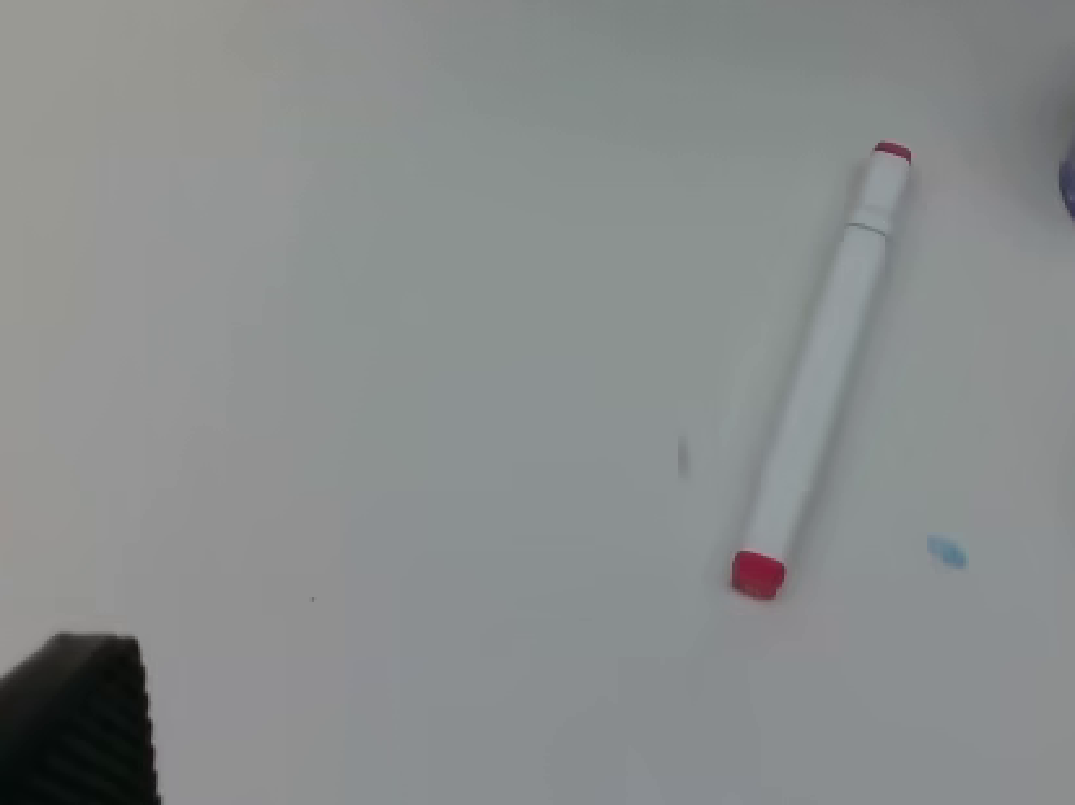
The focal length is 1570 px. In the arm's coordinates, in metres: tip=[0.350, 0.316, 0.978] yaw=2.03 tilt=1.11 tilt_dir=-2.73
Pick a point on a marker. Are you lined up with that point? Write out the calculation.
Marker: pixel (824, 367)
Spot straight below the gripper: below the picture
Gap right in the picture ≈ 0.107 m
Gap up in the picture ≈ 0.276 m
Picture right, in the arm's axes = (cos(yaw), sin(yaw)) = (cos(2.03), sin(2.03)) = (-0.443, 0.896)
Picture up, in the arm's axes = (-sin(yaw), cos(yaw)) = (-0.896, -0.443)
Move = gap right × picture right + gap up × picture up = 0.107 × (-0.443, 0.896) + 0.276 × (-0.896, -0.443) = (-0.295, -0.026) m
Target = tip + move = (0.350, 0.316) + (-0.295, -0.026) = (0.055, 0.290) m
Distance to move = √((-0.295)² + (-0.026)²) = 0.296 m
Lined up (within 0.02 m)? 0.296 ≥ 0.02, so no
